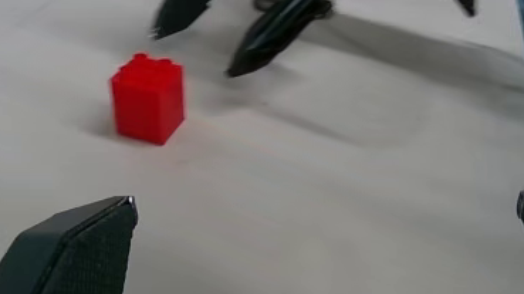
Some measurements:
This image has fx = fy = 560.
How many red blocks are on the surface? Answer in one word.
One
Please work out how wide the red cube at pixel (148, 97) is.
1.6 inches
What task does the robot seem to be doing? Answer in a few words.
Reaching for a red block
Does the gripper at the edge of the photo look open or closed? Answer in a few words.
It looks open
